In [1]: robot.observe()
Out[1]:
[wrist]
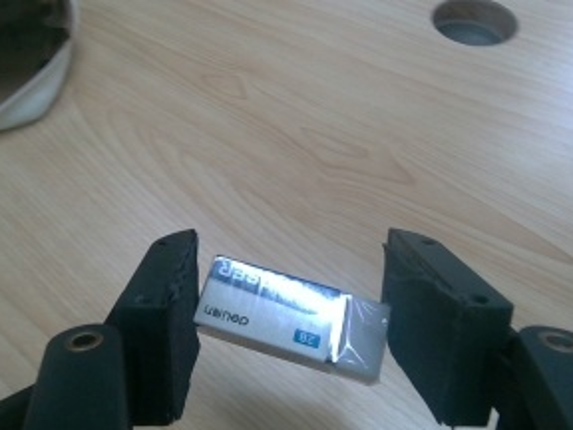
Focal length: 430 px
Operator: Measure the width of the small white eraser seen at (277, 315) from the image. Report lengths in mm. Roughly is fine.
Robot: About 15 mm.
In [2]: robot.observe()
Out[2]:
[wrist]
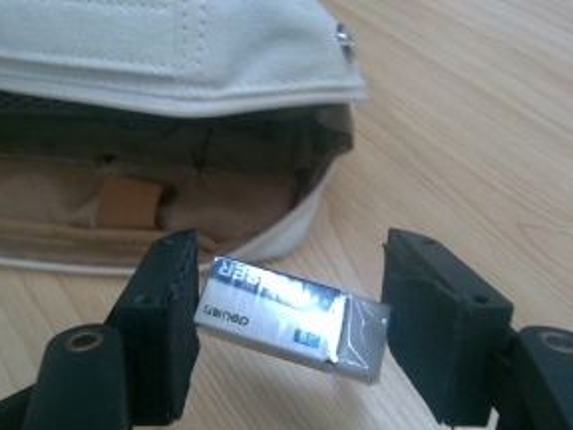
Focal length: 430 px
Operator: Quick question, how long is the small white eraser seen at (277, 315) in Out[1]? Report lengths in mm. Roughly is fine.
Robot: around 36 mm
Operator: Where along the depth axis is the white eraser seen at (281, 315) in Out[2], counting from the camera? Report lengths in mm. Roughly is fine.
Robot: About 81 mm from the camera.
